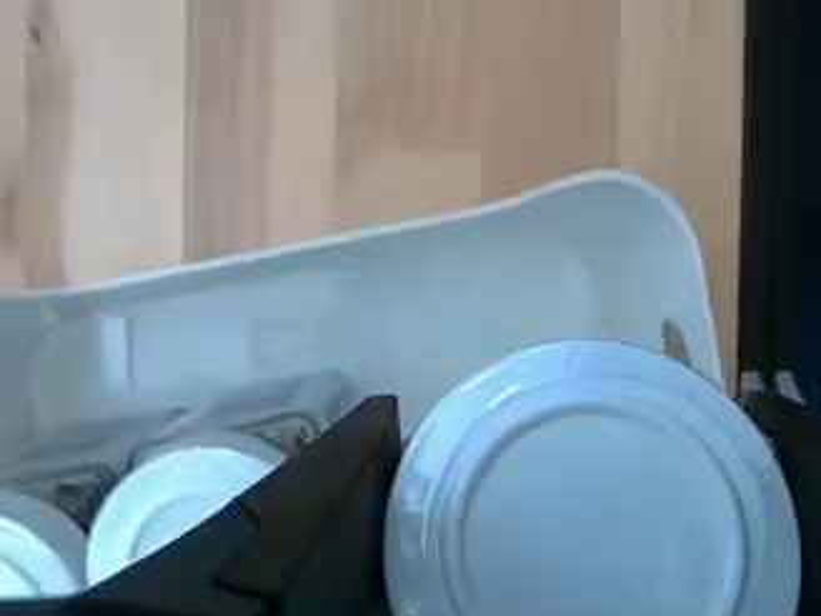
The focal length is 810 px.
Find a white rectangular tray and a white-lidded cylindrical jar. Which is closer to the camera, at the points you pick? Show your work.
White rectangular tray: pixel (306, 314), depth ≈ 25.8 cm
White-lidded cylindrical jar: pixel (594, 534), depth ≈ 8.1 cm
Comparison: 8.1 < 25.8
Answer: white-lidded cylindrical jar
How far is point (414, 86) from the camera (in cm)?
26.1
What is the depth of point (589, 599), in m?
0.080
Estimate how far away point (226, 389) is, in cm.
25.5
